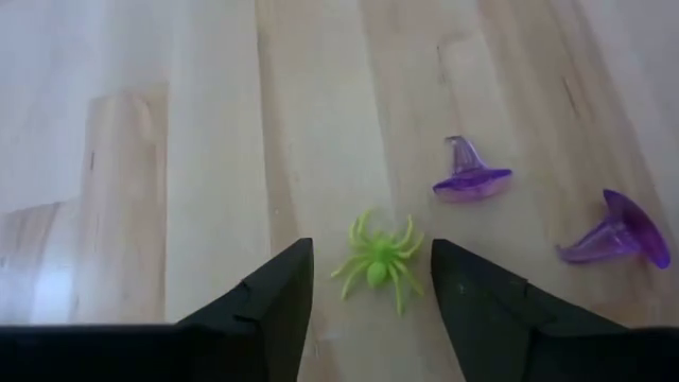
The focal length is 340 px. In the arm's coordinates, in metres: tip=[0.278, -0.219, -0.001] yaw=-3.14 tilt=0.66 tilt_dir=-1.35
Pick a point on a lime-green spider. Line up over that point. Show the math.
Lime-green spider: at (378, 265)
Going straight down, the gripper lands at: (375, 256)
Gap right in the picture ≈ 0.001 m
Gap up in the picture ≈ -0.003 m
Picture right, in the arm's axes = (cos(yaw), sin(yaw)) = (cos(-3.14), sin(-3.14)) = (-1.000, -0.002)
Picture up, in the arm's axes = (-sin(yaw), cos(yaw)) = (0.002, -1.000)
Move = gap right * picture right + gap up * picture up = 0.001 * (-1.000, -0.002) + (-0.003) * (0.002, -1.000) = (-0.001, 0.003) m
Goal = tip + move = (0.278, -0.219) + (-0.001, 0.003) = (0.277, -0.216) m
Length of the move = sqrt((-0.001)^2 + 0.003^2) = 0.003 m
Lined up before the move (within 0.02 m)? 0.003 < 0.02, so yes
